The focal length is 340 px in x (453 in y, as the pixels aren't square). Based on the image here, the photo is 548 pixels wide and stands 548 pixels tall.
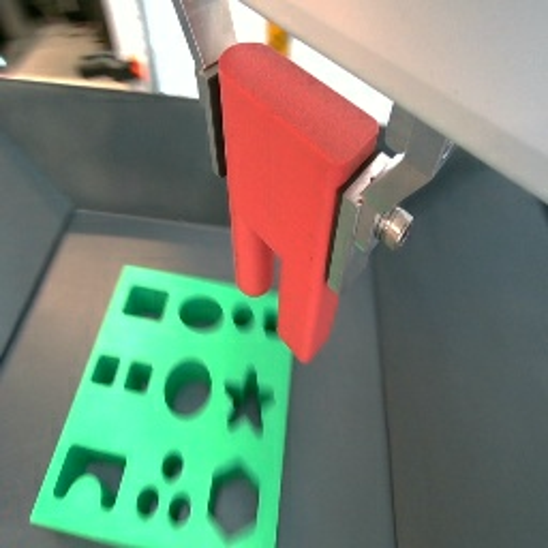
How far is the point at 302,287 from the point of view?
0.148m

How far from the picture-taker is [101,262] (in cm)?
50.3

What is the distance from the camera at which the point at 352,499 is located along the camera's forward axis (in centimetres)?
37.2

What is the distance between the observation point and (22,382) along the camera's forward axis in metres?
0.415

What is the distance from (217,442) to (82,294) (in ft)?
0.895

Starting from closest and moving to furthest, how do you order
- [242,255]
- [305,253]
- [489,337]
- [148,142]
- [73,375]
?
[305,253], [242,255], [489,337], [73,375], [148,142]

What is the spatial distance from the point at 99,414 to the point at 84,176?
0.296m

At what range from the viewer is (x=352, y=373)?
441 mm

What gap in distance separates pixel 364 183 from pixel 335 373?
0.357 metres

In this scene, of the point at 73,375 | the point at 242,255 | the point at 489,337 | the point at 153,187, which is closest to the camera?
the point at 242,255

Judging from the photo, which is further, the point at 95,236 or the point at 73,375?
the point at 95,236

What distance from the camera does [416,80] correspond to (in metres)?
0.069

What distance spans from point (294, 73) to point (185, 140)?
37.8cm

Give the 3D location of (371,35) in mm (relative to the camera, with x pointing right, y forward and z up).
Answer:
(22, 71, 38)

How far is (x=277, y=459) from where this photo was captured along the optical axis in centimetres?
34.1

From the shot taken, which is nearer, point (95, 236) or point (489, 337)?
point (489, 337)

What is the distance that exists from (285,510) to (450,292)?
0.275m

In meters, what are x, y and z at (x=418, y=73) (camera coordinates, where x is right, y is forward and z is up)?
(0.031, 0.068, 0.031)

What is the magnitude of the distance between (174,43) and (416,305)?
45.4cm

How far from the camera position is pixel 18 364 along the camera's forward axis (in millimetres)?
425

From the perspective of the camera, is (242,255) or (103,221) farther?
(103,221)

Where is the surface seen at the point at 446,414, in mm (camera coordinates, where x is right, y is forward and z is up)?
(194, 359, -114)

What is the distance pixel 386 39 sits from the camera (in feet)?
0.227
